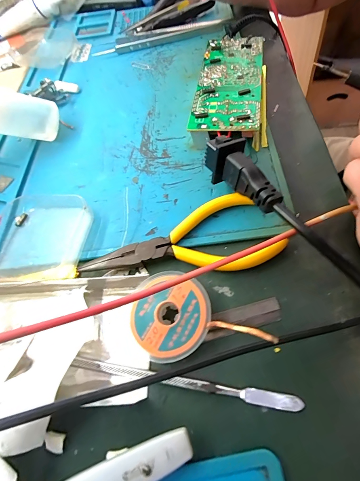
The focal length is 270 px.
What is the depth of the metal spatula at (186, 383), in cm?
13.7
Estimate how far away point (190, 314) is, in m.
0.14
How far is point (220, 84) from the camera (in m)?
0.23
